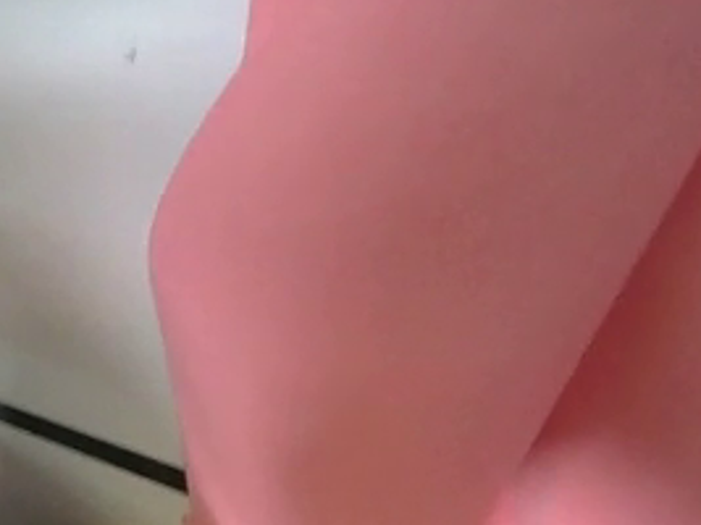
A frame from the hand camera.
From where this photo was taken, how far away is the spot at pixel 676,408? 10.1 cm
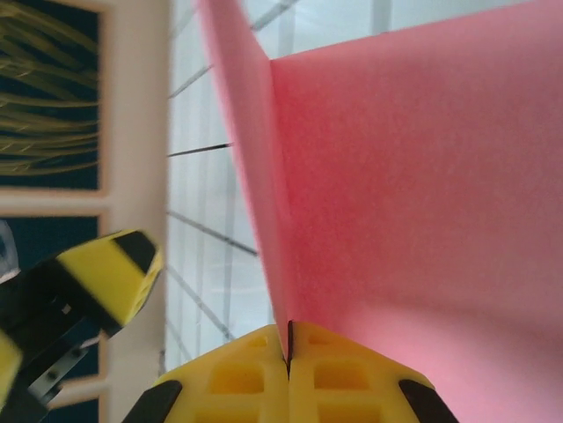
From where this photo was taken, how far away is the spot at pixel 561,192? 10.9 cm
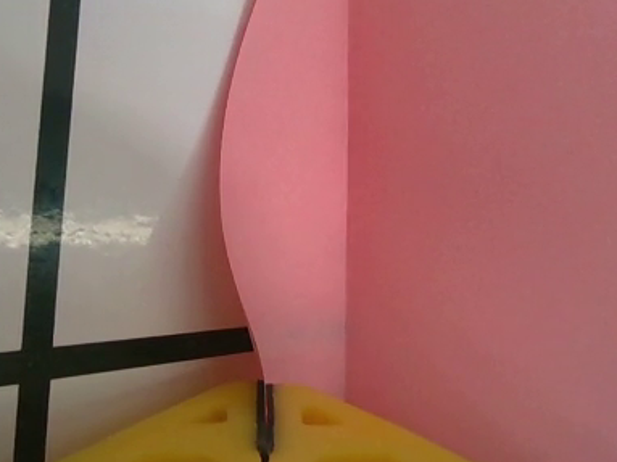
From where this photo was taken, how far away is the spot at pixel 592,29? 9.4 cm
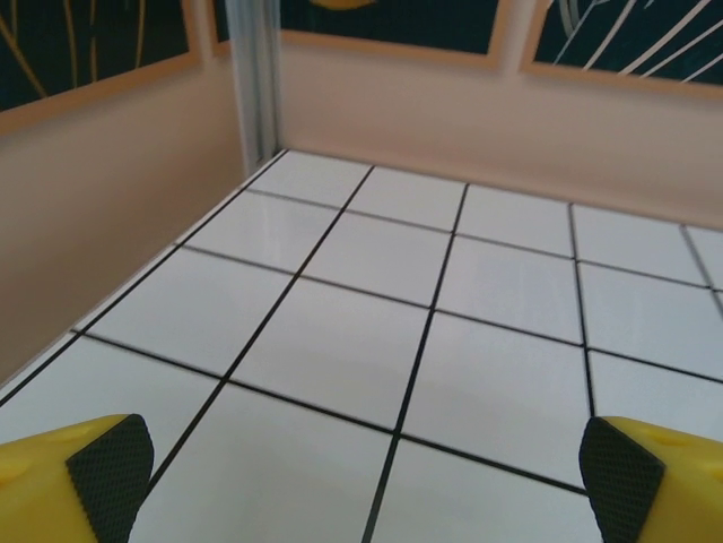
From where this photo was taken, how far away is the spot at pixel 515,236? 38.4 cm
